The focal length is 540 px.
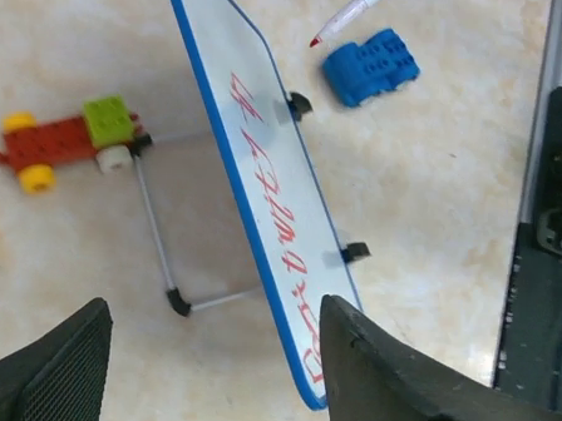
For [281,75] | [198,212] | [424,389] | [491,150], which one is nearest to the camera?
[424,389]

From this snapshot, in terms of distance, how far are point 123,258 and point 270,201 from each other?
6.74 inches

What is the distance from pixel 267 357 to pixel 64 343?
36.3 cm

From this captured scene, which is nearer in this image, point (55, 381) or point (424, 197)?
point (55, 381)

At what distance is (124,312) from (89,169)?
0.124 metres

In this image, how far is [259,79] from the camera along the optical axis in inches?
16.75

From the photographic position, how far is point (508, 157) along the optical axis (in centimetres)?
60.7

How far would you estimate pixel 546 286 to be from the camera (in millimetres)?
566

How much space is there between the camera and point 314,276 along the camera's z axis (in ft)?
1.165

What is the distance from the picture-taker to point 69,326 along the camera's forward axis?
109mm

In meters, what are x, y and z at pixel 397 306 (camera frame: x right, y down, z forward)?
(0.104, 0.088, 0.505)

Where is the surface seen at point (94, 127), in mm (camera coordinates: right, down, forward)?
(-144, -64, 408)

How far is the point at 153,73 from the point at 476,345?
1.281 feet

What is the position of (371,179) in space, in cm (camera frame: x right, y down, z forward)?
(8.5, -2.9, 53.8)

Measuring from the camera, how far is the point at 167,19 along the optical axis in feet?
1.691

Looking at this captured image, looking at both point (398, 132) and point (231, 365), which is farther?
point (398, 132)

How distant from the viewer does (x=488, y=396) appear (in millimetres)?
87

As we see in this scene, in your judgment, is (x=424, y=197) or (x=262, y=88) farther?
(x=424, y=197)

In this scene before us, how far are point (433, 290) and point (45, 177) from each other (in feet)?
1.180

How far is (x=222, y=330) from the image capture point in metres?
0.441

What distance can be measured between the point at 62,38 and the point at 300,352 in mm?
365

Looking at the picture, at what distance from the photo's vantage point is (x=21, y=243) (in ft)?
1.330

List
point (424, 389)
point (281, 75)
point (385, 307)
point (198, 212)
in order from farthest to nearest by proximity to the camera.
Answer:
point (281, 75) > point (385, 307) > point (198, 212) > point (424, 389)
